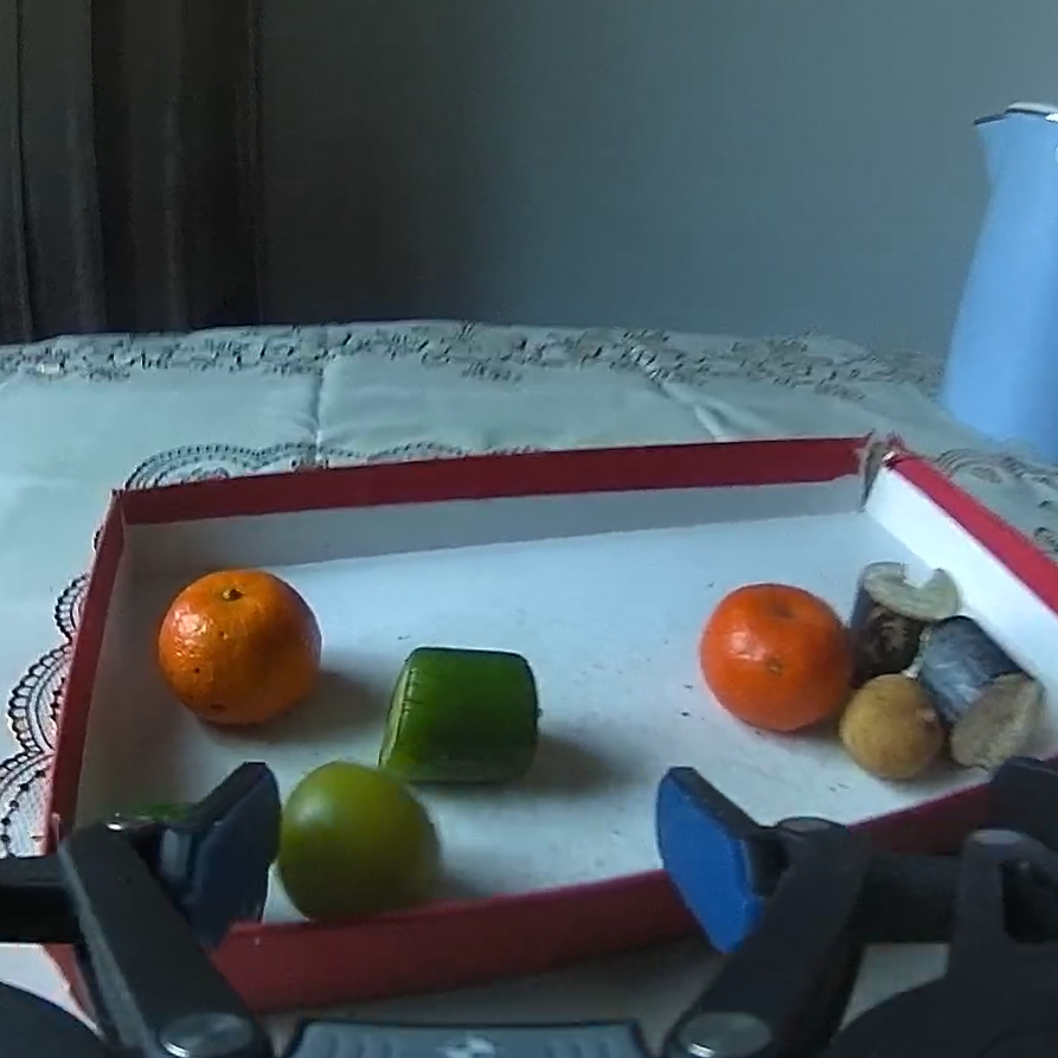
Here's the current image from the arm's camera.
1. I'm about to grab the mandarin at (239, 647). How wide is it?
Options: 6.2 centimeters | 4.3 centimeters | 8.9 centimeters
4.3 centimeters
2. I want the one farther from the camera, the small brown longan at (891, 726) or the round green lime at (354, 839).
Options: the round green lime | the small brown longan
the small brown longan
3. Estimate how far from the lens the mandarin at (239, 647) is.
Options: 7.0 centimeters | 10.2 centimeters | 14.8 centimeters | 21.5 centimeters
21.5 centimeters
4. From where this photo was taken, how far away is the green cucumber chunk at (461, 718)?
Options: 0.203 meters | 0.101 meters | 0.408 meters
0.203 meters
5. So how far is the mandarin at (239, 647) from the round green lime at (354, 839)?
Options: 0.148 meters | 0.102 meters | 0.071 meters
0.071 meters
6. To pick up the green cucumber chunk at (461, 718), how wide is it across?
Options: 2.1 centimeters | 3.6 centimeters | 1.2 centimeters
3.6 centimeters
